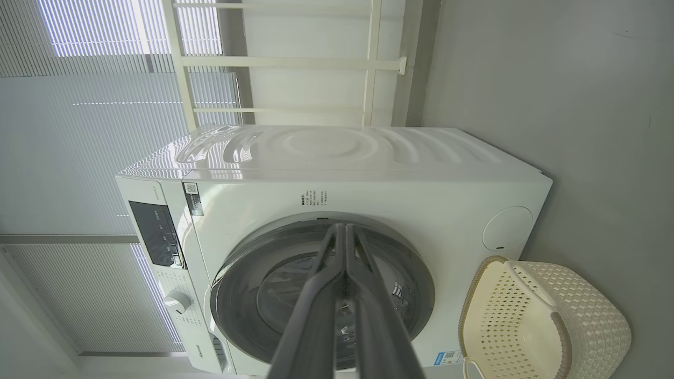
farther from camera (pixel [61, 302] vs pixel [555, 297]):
Pixel [61, 302]
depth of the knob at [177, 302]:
538 mm
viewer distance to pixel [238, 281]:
486 mm
